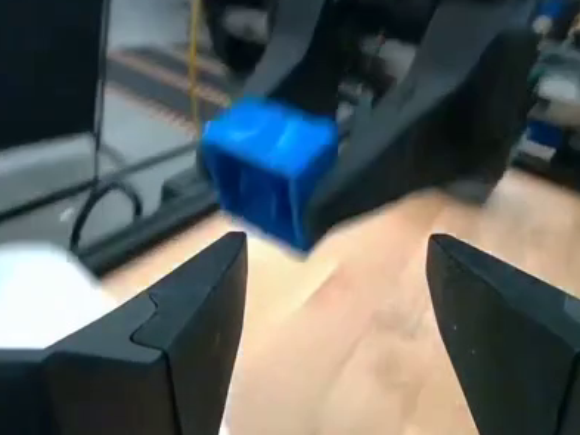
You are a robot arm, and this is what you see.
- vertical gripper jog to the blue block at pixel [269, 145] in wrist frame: up: 0.9 inches
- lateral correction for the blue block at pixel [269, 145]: left
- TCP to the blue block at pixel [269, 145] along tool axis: 0.8 inches
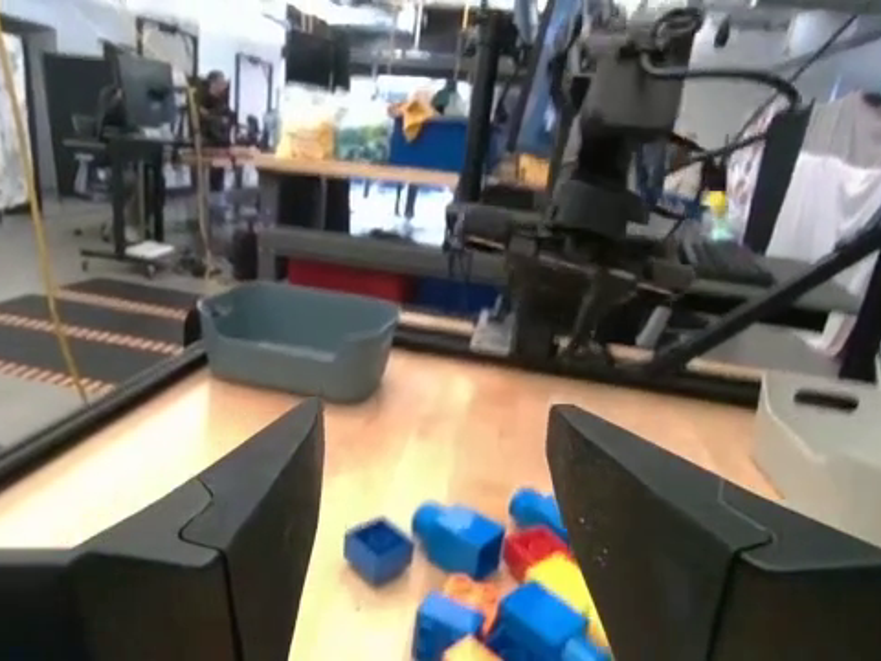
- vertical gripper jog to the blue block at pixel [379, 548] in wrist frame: down: 7.4 inches
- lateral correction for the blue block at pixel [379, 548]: left
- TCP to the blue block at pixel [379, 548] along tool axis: 7.8 inches
